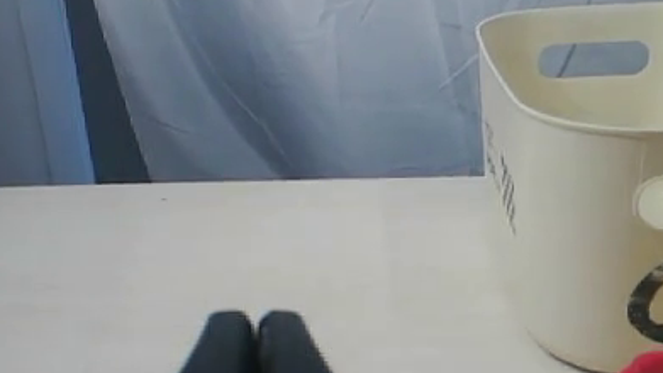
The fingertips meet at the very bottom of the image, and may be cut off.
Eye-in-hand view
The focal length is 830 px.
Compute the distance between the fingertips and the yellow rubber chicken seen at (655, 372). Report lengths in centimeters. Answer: roughly 25.2 cm
